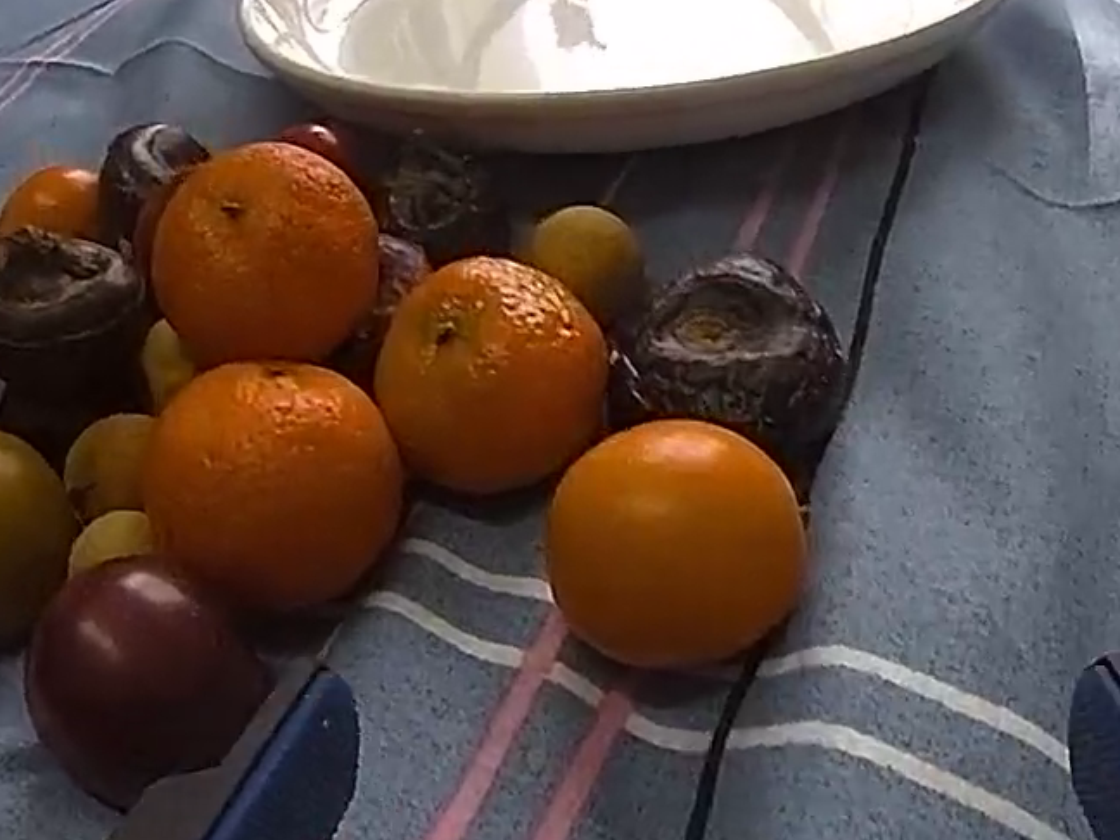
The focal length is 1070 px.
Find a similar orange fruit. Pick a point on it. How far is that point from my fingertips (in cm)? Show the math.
Where the fingertips would meet: at (727, 683), depth ≈ 12.9 cm
Similar orange fruit: at (678, 540), depth ≈ 15.0 cm
Forward = object depth - fingertip depth = 15.0 - 12.9 = 2.1 cm
Right of the fingertips ≈ -0.7 cm
Down from the fingertips ≈ -1.5 cm
Total distance = √(forward² + right² + down²) = √(2.1² + (-0.7)² + (-1.5)²) = 2.7 cm
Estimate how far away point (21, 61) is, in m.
0.367
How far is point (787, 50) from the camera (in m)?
0.305
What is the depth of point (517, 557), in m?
0.180
